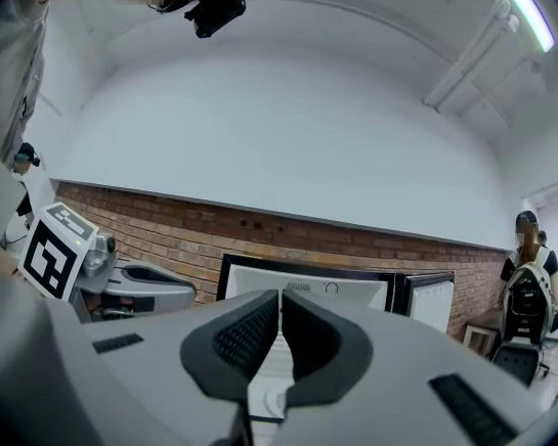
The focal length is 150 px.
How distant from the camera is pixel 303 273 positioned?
33.6cm

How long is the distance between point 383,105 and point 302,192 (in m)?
1.019

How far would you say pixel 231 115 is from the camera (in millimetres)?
752

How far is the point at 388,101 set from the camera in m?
0.870

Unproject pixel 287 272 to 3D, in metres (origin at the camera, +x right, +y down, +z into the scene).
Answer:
(0.018, 0.110, 0.335)

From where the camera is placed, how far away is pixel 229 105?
76.5 cm

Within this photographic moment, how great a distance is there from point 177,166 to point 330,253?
908mm

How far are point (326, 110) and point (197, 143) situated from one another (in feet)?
2.546

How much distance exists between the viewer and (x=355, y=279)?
334 millimetres

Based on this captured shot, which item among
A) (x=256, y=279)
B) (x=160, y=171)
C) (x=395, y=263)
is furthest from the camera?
(x=395, y=263)

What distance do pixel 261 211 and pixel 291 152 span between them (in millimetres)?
327

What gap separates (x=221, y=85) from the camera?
80.1cm

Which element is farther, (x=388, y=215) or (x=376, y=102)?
(x=376, y=102)

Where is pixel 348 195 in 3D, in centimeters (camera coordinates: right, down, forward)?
(33.3, -12.8, 69.6)

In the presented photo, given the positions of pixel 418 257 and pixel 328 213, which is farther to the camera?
pixel 418 257

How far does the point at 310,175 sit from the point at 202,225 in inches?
23.87

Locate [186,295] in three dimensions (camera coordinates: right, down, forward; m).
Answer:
(-0.109, 0.087, 0.160)

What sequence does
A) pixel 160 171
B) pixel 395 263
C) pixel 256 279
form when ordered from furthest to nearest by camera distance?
1. pixel 395 263
2. pixel 160 171
3. pixel 256 279

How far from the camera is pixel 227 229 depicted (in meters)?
0.767

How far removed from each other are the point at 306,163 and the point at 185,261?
2.597 feet

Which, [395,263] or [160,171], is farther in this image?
[395,263]

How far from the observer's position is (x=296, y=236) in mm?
778

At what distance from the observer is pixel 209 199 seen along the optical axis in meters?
0.660
